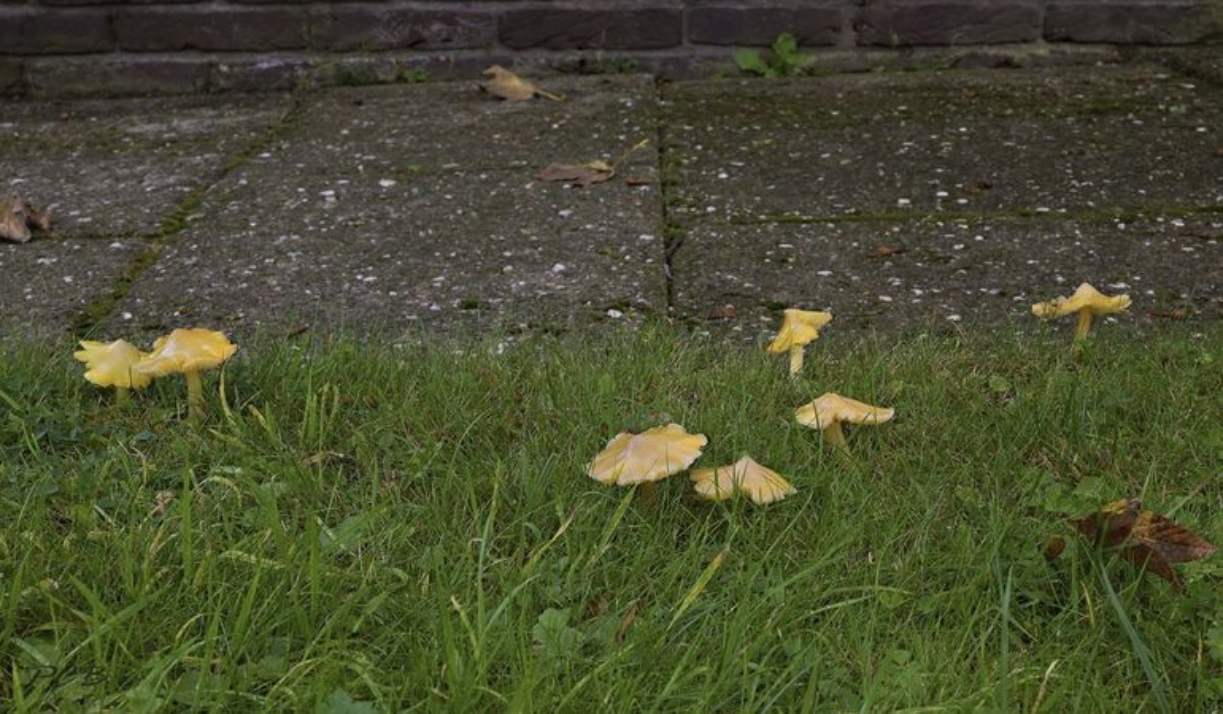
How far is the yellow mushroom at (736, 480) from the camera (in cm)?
165.6
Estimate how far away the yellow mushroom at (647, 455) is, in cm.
164.5
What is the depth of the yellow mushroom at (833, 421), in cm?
179.9
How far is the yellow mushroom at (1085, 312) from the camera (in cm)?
212.5
